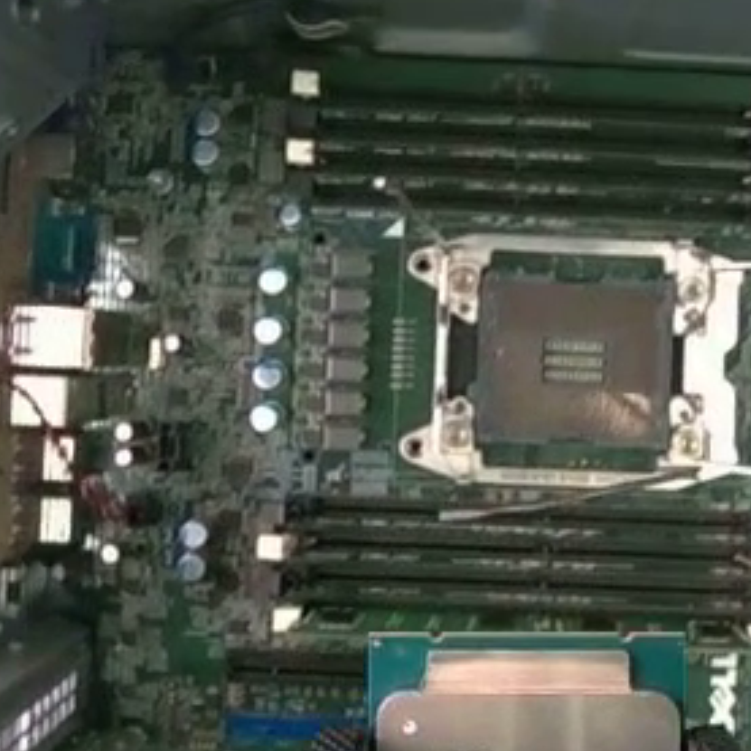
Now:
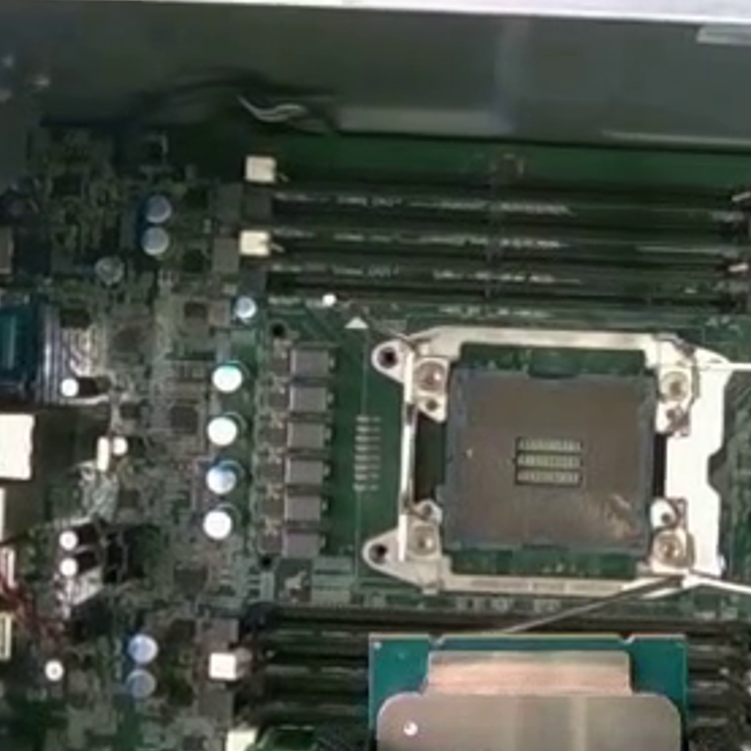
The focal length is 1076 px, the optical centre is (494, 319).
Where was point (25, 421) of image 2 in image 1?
[86, 315]
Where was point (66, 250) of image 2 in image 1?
[120, 163]
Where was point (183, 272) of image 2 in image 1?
[230, 183]
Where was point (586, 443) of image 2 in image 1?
[609, 344]
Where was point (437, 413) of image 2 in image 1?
[469, 315]
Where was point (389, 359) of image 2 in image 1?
[423, 264]
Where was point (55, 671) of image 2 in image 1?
[111, 554]
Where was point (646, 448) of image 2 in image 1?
[665, 349]
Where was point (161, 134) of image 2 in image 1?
[210, 55]
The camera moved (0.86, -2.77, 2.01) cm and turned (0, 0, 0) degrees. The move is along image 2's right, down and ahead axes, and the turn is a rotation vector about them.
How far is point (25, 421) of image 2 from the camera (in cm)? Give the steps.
Match in image 1: (86, 315)
Lens distortion: small
Corrected for the turn = (86, 315) rotated by (0, 0, 0) degrees = (86, 315)
Shift in y = 315 - 421 = -106 px
Pixels from centre = 315 - 319 = -4 px
Depth = (focal length * move down - pixels from centre * move ahead) / shift = (1076 * (-2.77) - (-4) * 2.01) / (-106) = (-2980.52 - (-8.04)) / (-106) = -2972.48 / (-106) = 28.0 cm
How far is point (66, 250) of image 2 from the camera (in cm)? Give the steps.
Match in image 1: (120, 163)
Lens distortion: small
Corrected for the turn = (120, 163) rotated by (0, 0, 0) degrees = (120, 163)
Shift in y = 163 - 250 = -87 px
Pixels from centre = 163 - 319 = -156 px
Depth = (focal length * move down - pixels from centre * move ahead) / shift = (1076 * (-2.77) - (-156) * 2.01) / (-87) = (-2980.52 - (-313.56)) / (-87) = -2666.96 / (-87) = 30.7 cm
